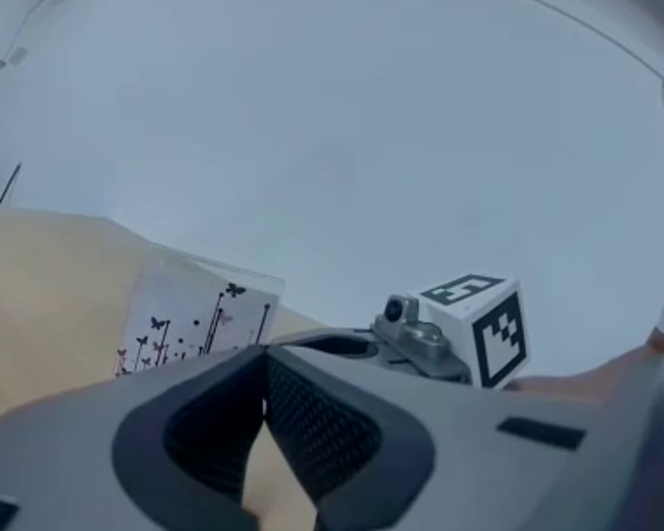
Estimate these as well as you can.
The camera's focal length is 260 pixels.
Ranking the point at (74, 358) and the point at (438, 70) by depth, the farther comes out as the point at (438, 70).
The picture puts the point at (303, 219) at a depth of 30.7 inches.
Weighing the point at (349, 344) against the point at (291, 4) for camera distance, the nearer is the point at (349, 344).
